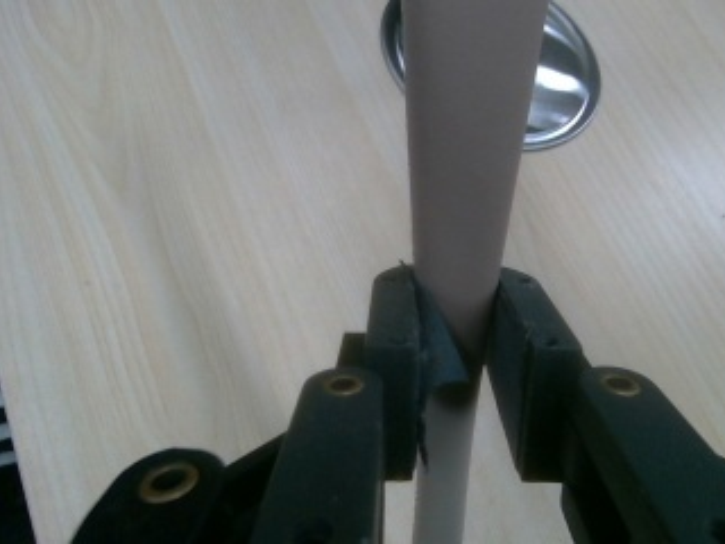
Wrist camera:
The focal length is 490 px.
### The surface at <701, 218> vs the surface at <288, 357>: how much deeper into the scene is the first?
2.6 inches

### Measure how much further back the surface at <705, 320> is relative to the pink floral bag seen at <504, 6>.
No pink floral bag in view, so I can't say.

